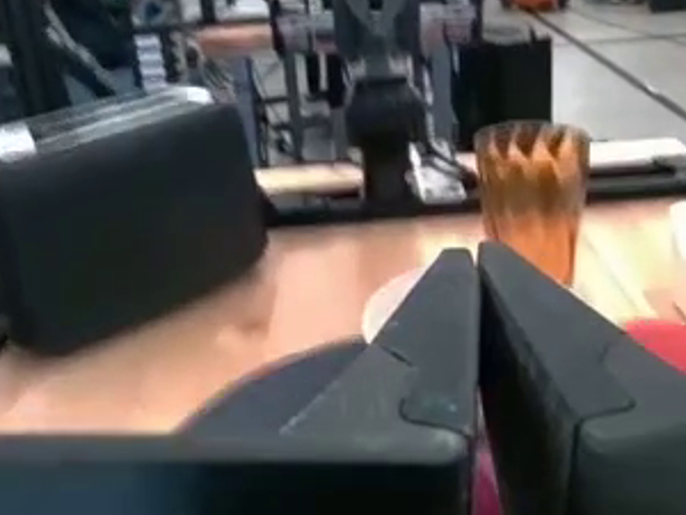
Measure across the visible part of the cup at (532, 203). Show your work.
Physical size: about 8.5 cm
Edge pixels: (481, 203), (584, 203)
Size in pixels = 584 - 481 = 103 px
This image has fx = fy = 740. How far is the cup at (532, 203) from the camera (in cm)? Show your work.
Depth = focal length * physical size / size in pixels = 740 * 8.5 / 103 = 61.1 cm
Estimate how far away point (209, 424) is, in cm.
53.0
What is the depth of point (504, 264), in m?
0.099
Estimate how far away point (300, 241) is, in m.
0.808
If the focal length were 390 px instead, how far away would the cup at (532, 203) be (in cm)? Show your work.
Depth = focal length * physical size / size in pixels = 390 * 8.5 / 103 = 32.2 cm
